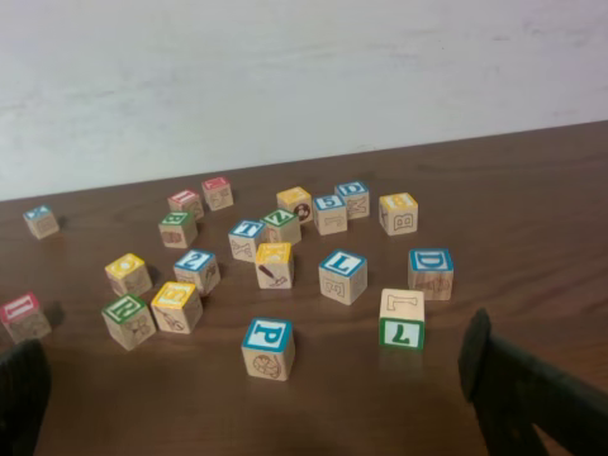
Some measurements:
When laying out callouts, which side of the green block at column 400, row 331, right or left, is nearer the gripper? Left
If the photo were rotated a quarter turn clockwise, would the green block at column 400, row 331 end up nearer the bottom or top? Bottom
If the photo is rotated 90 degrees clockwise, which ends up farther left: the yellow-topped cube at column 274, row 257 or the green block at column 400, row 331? The green block
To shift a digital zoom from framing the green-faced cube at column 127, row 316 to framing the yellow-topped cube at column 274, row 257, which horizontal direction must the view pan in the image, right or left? Right
